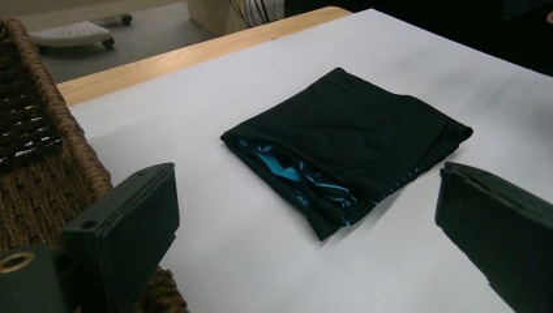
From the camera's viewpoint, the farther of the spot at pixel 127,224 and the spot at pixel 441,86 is the spot at pixel 441,86.
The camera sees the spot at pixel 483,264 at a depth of 0.073 metres.
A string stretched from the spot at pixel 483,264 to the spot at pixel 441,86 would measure 0.410 metres.
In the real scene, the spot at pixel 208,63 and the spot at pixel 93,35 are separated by 1.528 metres, point to point.
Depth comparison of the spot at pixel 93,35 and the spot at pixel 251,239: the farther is the spot at pixel 93,35.
